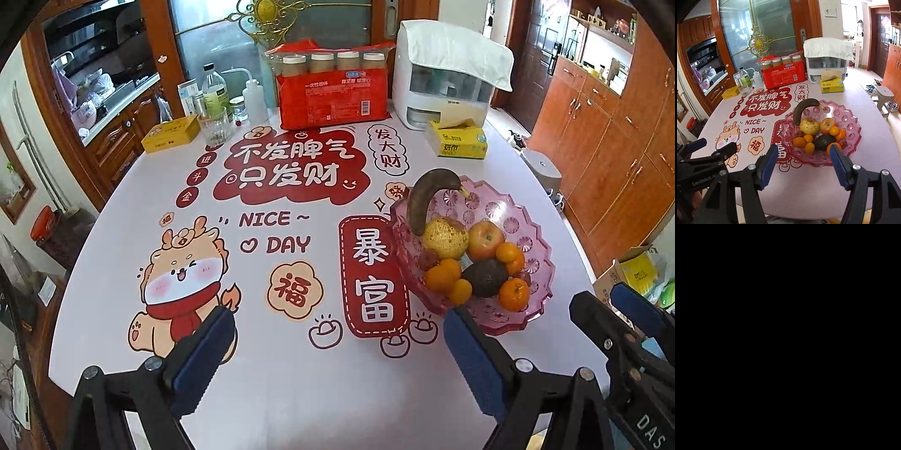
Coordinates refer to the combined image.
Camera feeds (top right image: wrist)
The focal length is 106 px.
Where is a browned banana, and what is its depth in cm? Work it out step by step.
Pixel: (801, 107)
Endpoints: (792, 119), (816, 99)
Span in pixels = √((816 - 792)² + (119 - 99)²) = 31 px
Physical span ≈ 12.3 cm
Depth = focal length · physical span / span in pixels = 106 · 12.3 / 31 = 42.1 cm
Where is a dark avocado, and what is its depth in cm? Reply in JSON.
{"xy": [823, 142], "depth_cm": 32.4}
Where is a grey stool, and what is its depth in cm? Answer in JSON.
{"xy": [884, 96], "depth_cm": 102.9}
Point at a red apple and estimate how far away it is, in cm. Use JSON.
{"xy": [827, 125], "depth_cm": 36.5}
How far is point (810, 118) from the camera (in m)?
0.390
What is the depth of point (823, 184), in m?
0.278
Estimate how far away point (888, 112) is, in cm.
128.8
